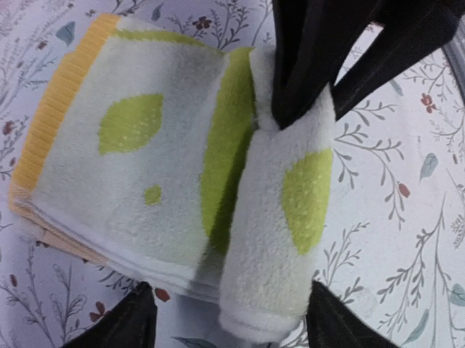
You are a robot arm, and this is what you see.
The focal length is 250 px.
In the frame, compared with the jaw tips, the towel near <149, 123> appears higher.
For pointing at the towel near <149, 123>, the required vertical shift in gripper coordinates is up.
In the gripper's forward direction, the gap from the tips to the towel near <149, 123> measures 2.3 inches.
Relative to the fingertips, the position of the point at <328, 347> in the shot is lower.
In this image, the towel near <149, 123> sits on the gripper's left.
